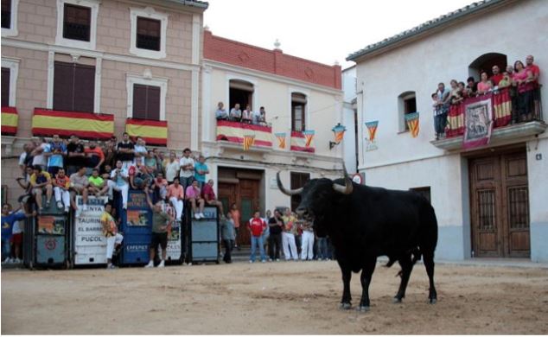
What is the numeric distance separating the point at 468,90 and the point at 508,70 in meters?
1.52

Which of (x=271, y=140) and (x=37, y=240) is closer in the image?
(x=37, y=240)

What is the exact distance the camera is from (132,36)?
80.9ft

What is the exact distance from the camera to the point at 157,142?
24.2 metres

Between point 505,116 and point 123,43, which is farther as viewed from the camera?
point 123,43

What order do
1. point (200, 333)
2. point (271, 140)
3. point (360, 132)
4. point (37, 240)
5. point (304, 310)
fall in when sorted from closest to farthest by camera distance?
point (200, 333)
point (304, 310)
point (37, 240)
point (360, 132)
point (271, 140)

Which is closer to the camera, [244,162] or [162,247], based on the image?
[162,247]

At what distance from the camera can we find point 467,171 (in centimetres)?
1947

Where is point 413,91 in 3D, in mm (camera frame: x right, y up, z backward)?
(5276, 2924, -21547)

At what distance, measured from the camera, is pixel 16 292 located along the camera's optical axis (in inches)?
377

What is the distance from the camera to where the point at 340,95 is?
31891 millimetres

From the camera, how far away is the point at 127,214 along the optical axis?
17.1 metres

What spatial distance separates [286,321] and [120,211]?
11.8 meters

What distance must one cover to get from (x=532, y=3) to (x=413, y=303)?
13.3m

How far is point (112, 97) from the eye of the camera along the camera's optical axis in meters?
24.0

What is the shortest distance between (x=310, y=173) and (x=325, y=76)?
5.63m

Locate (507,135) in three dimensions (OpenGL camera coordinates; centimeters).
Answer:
(715, 102, -1742)

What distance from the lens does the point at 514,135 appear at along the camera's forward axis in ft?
56.7

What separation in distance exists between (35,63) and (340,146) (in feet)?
54.1

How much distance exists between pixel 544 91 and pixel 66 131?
55.9 ft

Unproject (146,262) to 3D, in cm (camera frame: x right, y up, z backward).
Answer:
(-391, -287, -1747)

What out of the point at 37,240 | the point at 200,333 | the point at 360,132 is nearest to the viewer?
the point at 200,333

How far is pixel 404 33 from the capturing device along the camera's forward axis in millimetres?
21562
